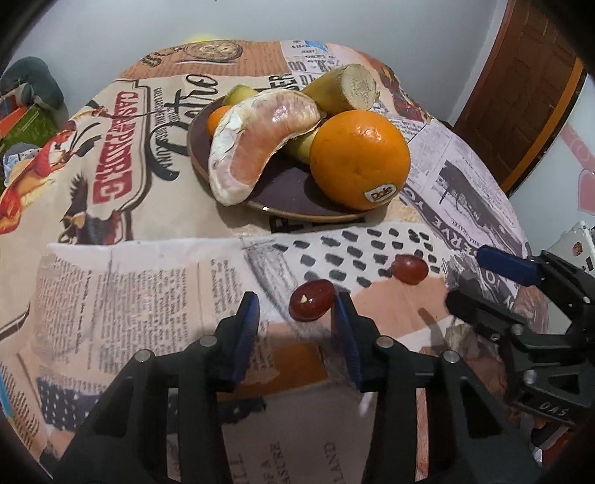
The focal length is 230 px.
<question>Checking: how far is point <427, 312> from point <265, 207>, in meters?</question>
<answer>0.131 m</answer>
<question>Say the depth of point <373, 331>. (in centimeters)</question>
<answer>8.4 cm</answer>
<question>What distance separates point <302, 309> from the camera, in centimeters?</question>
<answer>11.3 cm</answer>
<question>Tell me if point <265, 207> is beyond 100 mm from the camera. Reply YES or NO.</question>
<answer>YES</answer>
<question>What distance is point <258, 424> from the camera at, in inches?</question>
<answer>3.3 in</answer>
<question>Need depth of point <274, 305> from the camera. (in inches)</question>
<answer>4.9 in</answer>
